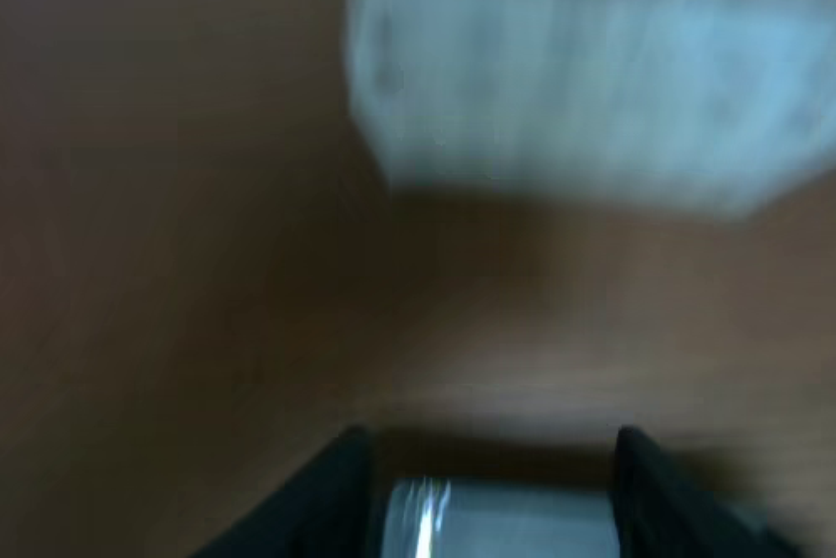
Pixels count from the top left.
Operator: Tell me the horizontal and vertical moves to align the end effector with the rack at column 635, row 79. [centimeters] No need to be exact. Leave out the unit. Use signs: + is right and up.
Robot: 5, 4
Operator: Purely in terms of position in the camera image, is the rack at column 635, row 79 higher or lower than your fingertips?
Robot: higher
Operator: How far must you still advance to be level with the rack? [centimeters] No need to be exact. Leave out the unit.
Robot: 16
